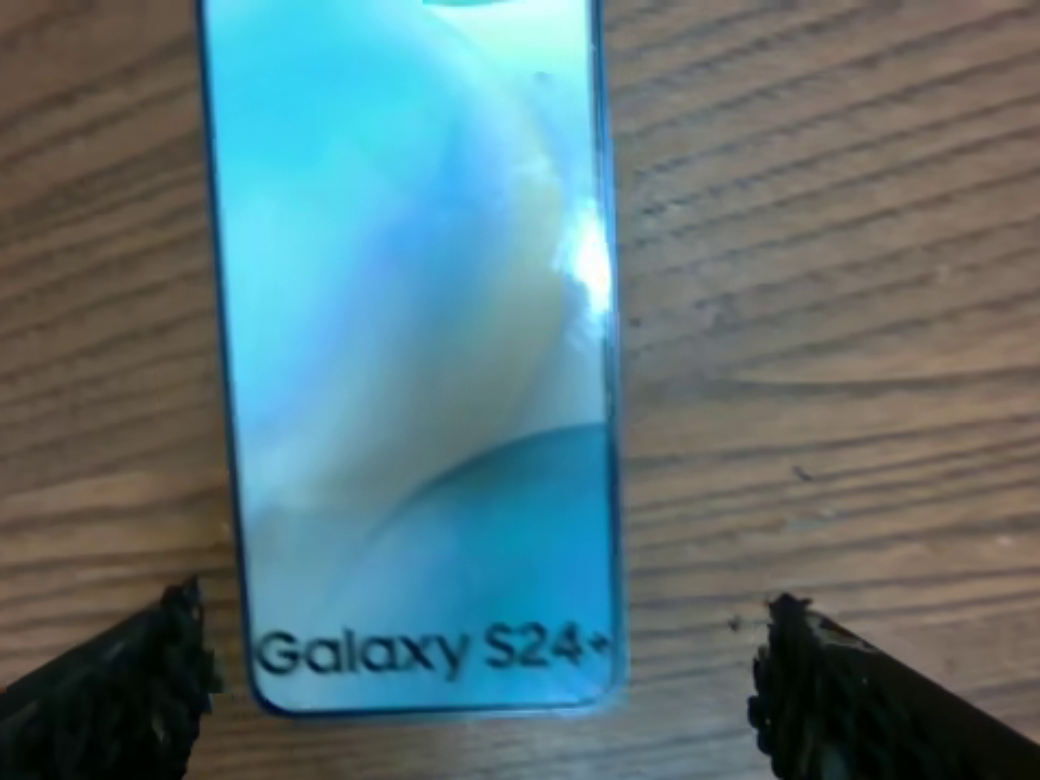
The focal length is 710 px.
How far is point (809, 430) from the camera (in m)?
0.140
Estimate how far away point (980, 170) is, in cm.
13.6
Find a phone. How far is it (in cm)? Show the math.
Location: (417, 345)
Edges: (224, 362), (616, 346)
Span in pixels = sqrt((616 - 224)^2 + (362 - 346)^2) = 392 px
Physical span ≈ 7.3 cm
Depth = focal length * physical span / span in pixels = 710 * 7.3 / 392 = 13.2 cm
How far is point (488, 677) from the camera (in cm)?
13.6
